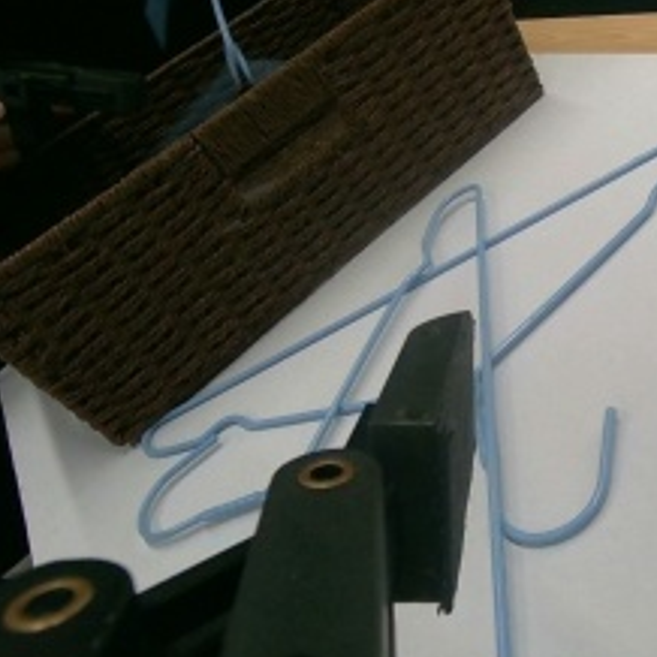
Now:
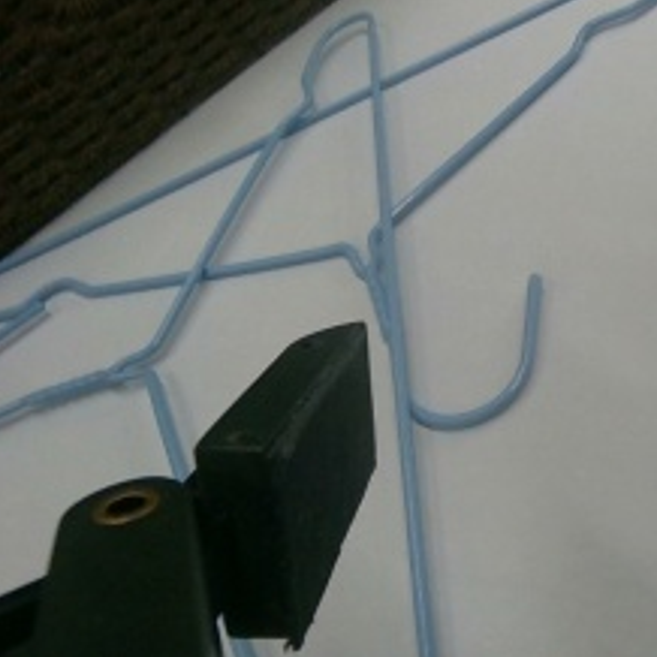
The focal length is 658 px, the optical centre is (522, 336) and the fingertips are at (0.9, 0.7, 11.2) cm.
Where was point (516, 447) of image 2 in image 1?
[591, 565]
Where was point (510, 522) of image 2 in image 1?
[586, 634]
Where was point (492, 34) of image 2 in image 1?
[580, 195]
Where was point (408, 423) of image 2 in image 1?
[500, 540]
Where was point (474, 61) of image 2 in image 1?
[564, 220]
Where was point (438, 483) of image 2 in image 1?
[525, 596]
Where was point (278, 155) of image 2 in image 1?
[401, 307]
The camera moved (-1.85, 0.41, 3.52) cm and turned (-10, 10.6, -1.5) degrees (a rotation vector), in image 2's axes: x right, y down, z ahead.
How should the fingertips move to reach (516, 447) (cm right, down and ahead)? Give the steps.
Same point in image 1: (591, 565)
Lens distortion: small
Without the rotation = (591, 565) rotated by (10, -10.6, 1.5) degrees = (464, 442)
Disparity in x = 464 - 516 = -52 px
Pixels from centre = 464 - 522 = -58 px
Depth = (focal length * move right - pixels from centre * move ahead) / disparity = (658 * (-1.85) - (-58) * 3.52) / (-52) = (-1217.3 - (-204.16)) / (-52) = -1013.14 / (-52) = 19.5 cm
Right of the camera = (x - centre x) * depth / focal length = (516 - 522) * 19.5 / 658 = -0.2 cm
Down from the camera = (y - centre y) * depth / focal length = (447 - 336) * 19.5 / 658 = 3.3 cm
Offset = (right, down, depth) - fingertips = (-0.2, 3.3, 19.5) - (0.9, 0.7, 11.2) = (-1.1, 2.6, 8.3) cm
Between the fingers? no
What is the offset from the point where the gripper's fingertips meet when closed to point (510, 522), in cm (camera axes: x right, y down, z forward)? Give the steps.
Same point in image 1: (586, 634)
Lens distortion: small
Without the rotation = (586, 634) rotated by (10, -10.6, 1.5) degrees = (458, 504)
Disparity in x = 458 - 510 = -52 px
Pixels from centre = 458 - 522 = -64 px
Depth = (focal length * move right - pixels from centre * move ahead) / disparity = (658 * (-1.85) - (-64) * 3.52) / (-52) = (-1217.3 - (-225.28)) / (-52) = -992.02 / (-52) = 19.1 cm
Right of the camera = (x - centre x) * depth / focal length = (510 - 522) * 19.1 / 658 = -0.3 cm
Down from the camera = (y - centre y) * depth / focal length = (522 - 336) * 19.1 / 658 = 5.4 cm
Offset = (right, down, depth) - fingertips = (-0.3, 5.4, 19.1) - (0.9, 0.7, 11.2) = (-1.2, 4.7, 7.9) cm
Between the fingers? no
